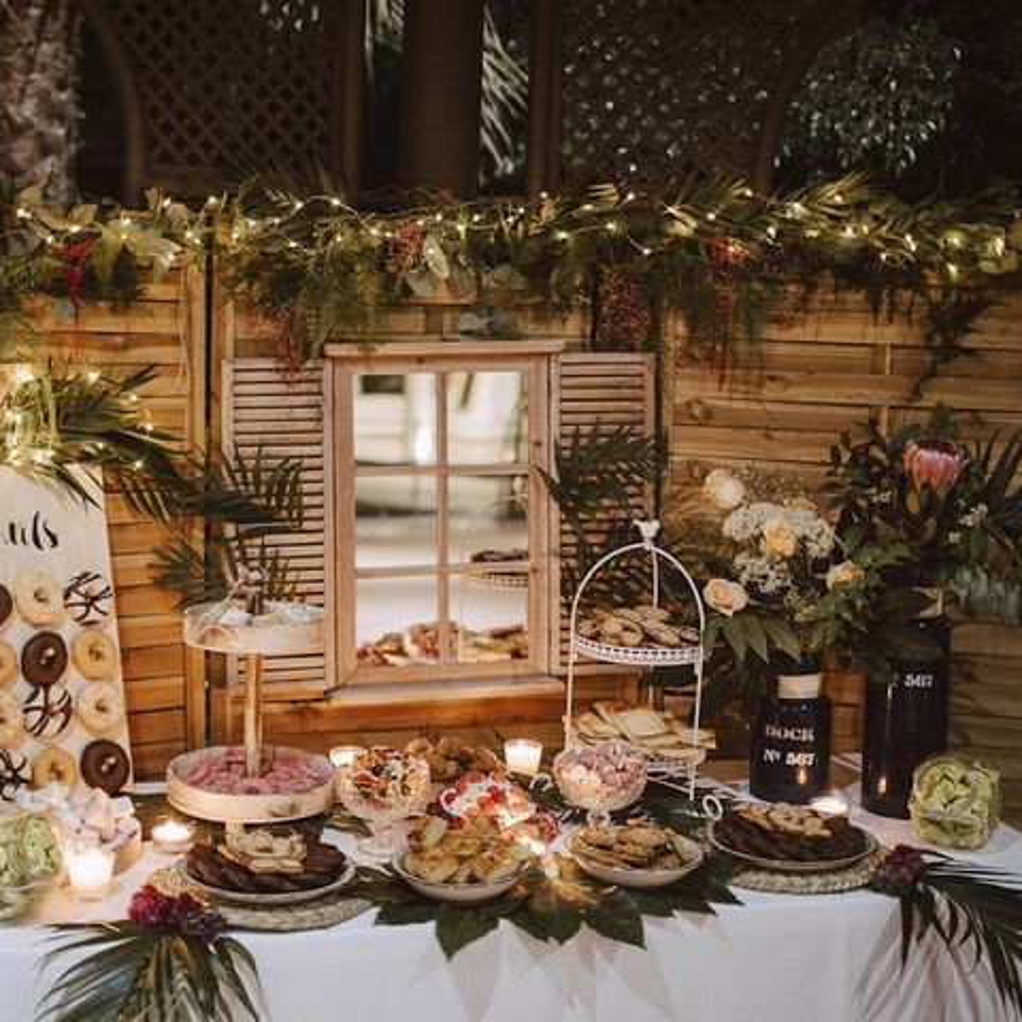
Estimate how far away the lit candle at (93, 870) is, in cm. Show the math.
Edge pixels: (91, 847), (91, 900)
Actual size ~ 12.0 cm
Size in the image = 900 - 847 = 53 px
Focal length ~ 1520 px
Distance from the camera = focal length * actual size / size in the image = 1520 * 12.0 / 53 = 344.2 cm
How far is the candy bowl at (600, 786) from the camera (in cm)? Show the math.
Edge pixels: (553, 777), (647, 777)
Actual size ~ 23.8 cm
Size in the image = 647 - 553 = 94 px
Distance from the camera = focal length * actual size / size in the image = 1520 * 23.8 / 94 = 384.9 cm
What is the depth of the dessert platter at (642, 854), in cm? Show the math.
Edge pixels: (568, 854), (705, 854)
Actual size ~ 32.0 cm
Size in the image = 705 - 568 = 137 px
Distance from the camera = focal length * actual size / size in the image = 1520 * 32.0 / 137 = 355.0 cm
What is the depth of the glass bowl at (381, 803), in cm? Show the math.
Edge pixels: (380, 745), (380, 861)
Actual size ~ 28.0 cm
Size in the image = 861 - 745 = 116 px
Distance from the camera = focal length * actual size / size in the image = 1520 * 28.0 / 116 = 366.9 cm
